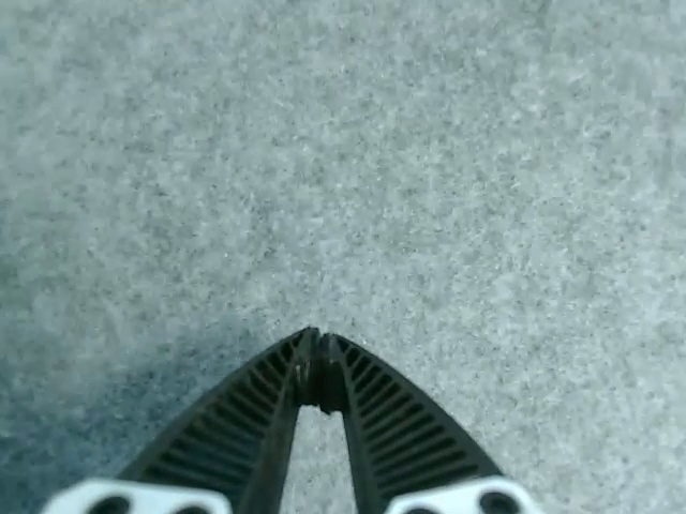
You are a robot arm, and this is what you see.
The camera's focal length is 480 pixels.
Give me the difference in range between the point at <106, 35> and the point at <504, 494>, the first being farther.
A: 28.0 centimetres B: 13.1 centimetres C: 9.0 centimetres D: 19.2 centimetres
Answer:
C
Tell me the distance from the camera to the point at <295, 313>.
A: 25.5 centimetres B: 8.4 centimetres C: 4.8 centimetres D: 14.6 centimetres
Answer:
D
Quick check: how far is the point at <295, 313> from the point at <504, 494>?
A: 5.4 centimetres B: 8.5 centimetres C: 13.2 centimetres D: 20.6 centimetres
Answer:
B
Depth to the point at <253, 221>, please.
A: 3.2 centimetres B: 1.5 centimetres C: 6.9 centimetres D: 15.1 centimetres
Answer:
D
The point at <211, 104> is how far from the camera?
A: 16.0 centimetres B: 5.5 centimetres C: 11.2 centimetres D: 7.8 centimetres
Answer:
A
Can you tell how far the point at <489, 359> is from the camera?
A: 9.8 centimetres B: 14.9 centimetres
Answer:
B
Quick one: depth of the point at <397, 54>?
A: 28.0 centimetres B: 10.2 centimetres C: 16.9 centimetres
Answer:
C
